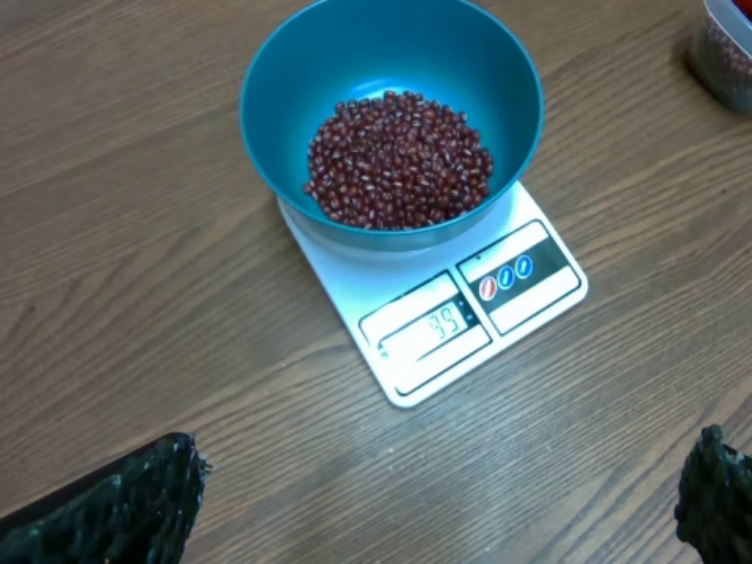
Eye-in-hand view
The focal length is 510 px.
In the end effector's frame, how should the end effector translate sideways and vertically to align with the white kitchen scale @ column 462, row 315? right 0.8 cm, then down 9.1 cm
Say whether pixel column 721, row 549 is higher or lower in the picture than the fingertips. lower
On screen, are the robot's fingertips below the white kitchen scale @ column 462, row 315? yes
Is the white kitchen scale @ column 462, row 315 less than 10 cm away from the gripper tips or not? no
